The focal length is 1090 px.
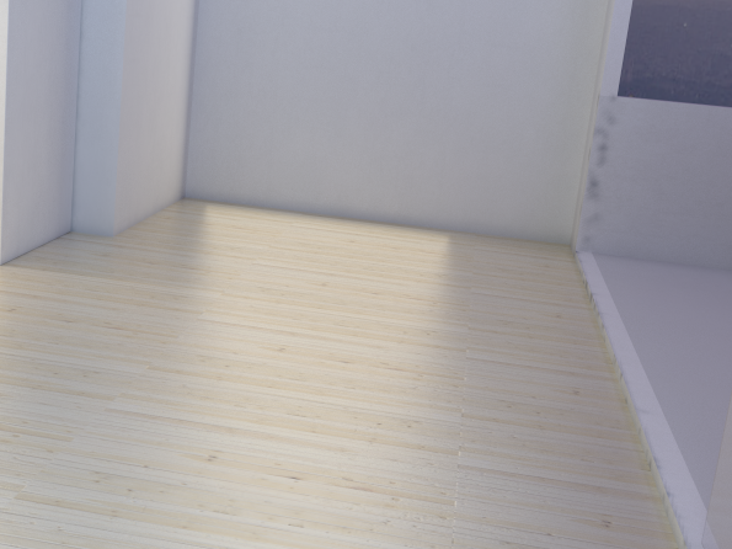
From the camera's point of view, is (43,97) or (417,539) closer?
(417,539)

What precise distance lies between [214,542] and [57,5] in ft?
9.11

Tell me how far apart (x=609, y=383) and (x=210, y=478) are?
151 centimetres

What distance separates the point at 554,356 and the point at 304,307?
34.9 inches

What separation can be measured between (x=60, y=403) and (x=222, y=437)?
44 cm

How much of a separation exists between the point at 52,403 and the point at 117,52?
2.19m

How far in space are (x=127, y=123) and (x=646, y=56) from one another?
584cm

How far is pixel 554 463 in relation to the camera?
109 inches

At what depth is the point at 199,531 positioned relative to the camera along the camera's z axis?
217 centimetres

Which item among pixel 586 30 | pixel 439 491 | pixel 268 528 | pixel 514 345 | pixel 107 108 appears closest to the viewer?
pixel 268 528

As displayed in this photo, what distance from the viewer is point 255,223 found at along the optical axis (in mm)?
5319

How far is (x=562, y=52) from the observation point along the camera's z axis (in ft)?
17.9

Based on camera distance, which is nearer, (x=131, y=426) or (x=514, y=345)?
(x=131, y=426)

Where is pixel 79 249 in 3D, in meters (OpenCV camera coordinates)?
(-1.17, -0.10, 4.39)

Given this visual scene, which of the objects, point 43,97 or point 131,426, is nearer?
point 131,426

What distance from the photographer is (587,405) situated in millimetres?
3219

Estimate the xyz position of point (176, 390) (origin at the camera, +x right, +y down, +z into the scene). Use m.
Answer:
(-0.51, 0.32, 2.93)

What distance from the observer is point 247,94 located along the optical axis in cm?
567

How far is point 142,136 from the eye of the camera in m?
4.91

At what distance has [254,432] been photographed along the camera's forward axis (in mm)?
2709

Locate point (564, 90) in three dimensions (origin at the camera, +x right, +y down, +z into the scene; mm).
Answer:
(972, -908, 5493)

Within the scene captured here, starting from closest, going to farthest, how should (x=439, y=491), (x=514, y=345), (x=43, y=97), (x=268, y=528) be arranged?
1. (x=268, y=528)
2. (x=439, y=491)
3. (x=514, y=345)
4. (x=43, y=97)

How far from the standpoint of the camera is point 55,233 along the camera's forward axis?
452 centimetres
